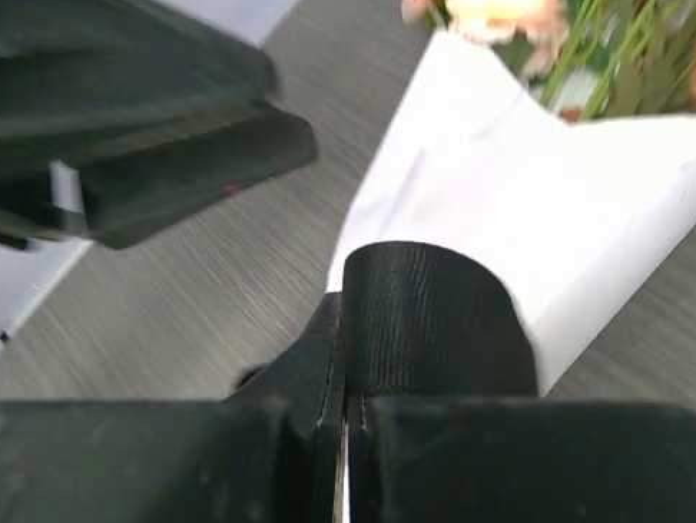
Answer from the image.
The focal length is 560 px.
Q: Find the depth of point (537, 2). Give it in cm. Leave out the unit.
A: 31.6
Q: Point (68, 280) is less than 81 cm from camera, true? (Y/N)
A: Y
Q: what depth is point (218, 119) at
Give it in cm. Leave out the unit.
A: 13.0
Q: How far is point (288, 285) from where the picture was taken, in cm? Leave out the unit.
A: 38.5
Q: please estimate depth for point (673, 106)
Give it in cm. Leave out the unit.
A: 27.6
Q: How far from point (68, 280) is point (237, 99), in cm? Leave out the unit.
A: 41.2
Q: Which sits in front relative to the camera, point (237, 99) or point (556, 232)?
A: point (237, 99)
